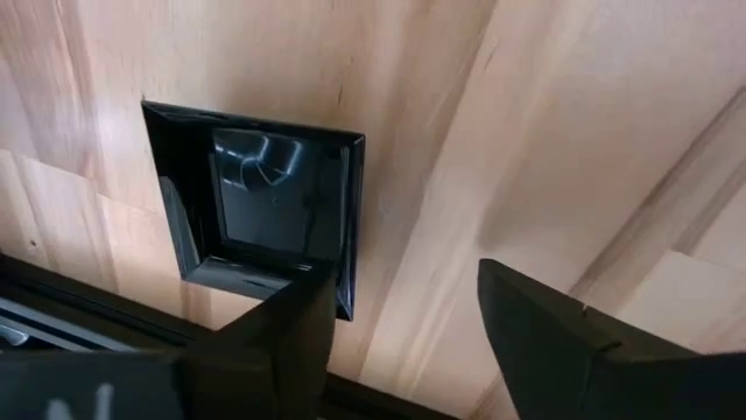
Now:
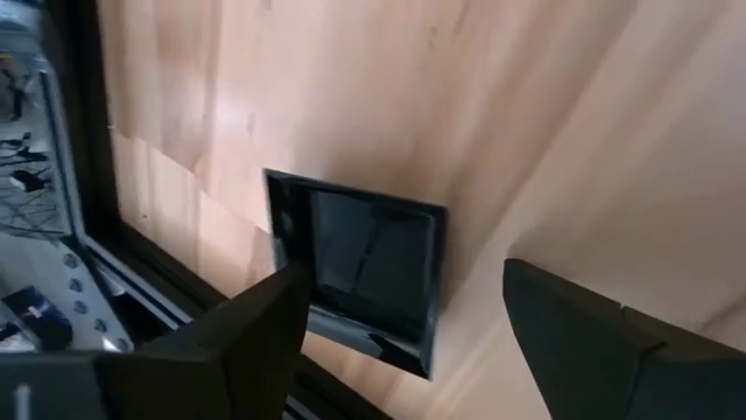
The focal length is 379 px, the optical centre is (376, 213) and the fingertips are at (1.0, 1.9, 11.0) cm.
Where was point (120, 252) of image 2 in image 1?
[9, 291]
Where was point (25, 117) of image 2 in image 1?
out of view
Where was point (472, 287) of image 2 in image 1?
[423, 227]
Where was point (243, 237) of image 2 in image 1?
[160, 236]
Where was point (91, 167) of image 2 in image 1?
out of view
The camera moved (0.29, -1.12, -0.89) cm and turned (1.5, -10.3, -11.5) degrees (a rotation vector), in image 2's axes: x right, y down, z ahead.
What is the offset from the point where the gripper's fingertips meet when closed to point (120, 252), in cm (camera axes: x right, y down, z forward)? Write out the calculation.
Same point in image 1: (9, 291)
Lens distortion: small
Without the rotation = (9, 291) rotated by (-1.5, 10.3, 11.5) degrees = (114, 231)
Parallax in y = 231 - 252 = -21 px
Pixels from centre = 231 - 213 = 18 px
Depth = (focal length * move down - pixels from centre * move ahead) / parallax = (379 * (-1.12) - 18 * (-0.89)) / (-21) = (-424.48 - (-16.02)) / (-21) = -408.46 / (-21) = 19.5 cm
Right of the camera = (x - centre x) * depth / focal length = (120 - 376) * 19.5 / 379 = -13.2 cm
Down from the camera = (y - centre y) * depth / focal length = (252 - 213) * 19.5 / 379 = 2.0 cm
From the fingertips = (right, down, depth) - fingertips = (-13.2, 2.0, 19.5) - (1.0, 1.9, 11.0) = (-14.2, 0.1, 8.5) cm
If I closed now, would that point be between the fingertips? no
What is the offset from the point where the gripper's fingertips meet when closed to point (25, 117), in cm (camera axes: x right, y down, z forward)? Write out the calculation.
Same point in image 1: out of view, so can't triangulate
Depth by eye ~ 17.2 cm
Right of the camera ~ -16.2 cm
Down from the camera ~ -4.4 cm
From the fingertips = (right, down, depth) - fingertips = (-16.2, -4.4, 17.2) - (1.0, 1.9, 11.0) = (-17.2, -6.3, 6.2) cm
If I closed now, would that point be between the fingertips? no
